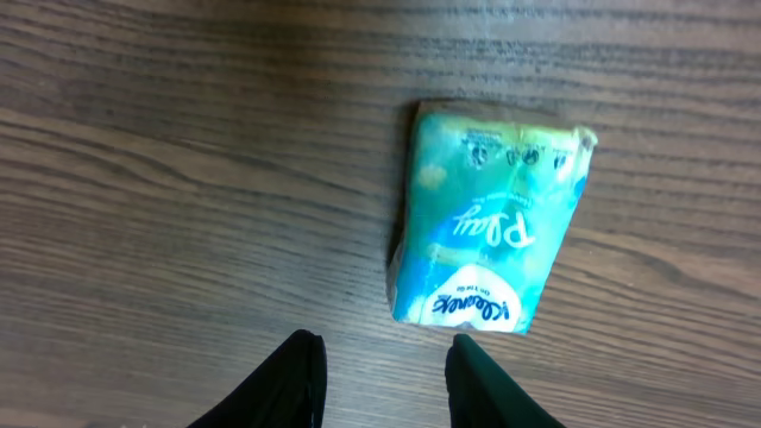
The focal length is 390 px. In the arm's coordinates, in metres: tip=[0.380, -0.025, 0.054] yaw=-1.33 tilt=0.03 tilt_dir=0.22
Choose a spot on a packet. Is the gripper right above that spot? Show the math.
Packet: at (501, 159)
Where the gripper would land: (379, 235)
Offset right in the picture ≈ 0.035 m
Offset up in the picture ≈ 0.040 m
Picture right, in the arm's axes = (cos(yaw), sin(yaw)) = (cos(-1.33), sin(-1.33)) = (0.238, -0.971)
Picture up, in the arm's axes = (-sin(yaw), cos(yaw)) = (0.971, 0.238)
Move = offset right × picture right + offset up × picture up = 0.035 × (0.238, -0.971) + 0.040 × (0.971, 0.238) = (0.047, -0.024) m
Goal = tip + move = (0.380, -0.025) + (0.047, -0.024) = (0.427, -0.049) m
Length of the move = √(0.047² + (-0.024)²) = 0.053 m
Lined up (within 0.02 m)? 0.053 ≥ 0.02, so no
